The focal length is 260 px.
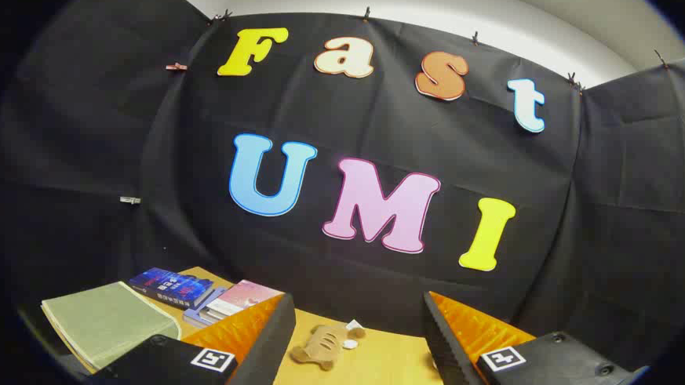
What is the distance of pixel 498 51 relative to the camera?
79.0 centimetres

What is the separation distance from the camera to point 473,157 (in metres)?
0.795

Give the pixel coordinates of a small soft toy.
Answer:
[322,345]

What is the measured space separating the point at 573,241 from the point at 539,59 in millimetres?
946

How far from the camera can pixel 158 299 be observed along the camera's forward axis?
0.581 m

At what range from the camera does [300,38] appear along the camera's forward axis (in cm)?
91.3

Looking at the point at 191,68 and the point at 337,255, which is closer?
the point at 337,255

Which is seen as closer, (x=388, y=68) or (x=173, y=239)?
(x=388, y=68)

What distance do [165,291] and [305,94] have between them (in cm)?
91.5

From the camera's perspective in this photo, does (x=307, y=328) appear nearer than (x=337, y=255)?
Yes

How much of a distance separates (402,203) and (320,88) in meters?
0.566

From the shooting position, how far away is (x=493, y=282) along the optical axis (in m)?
0.788

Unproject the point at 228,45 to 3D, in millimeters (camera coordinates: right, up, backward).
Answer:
(-578, 818, -975)

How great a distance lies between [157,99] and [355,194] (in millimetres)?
1091

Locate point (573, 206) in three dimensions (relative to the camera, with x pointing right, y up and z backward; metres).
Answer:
(0.905, -0.063, -0.708)

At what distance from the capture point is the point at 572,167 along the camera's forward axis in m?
0.731

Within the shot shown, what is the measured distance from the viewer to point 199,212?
988 millimetres

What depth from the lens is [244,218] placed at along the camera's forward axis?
95.6cm
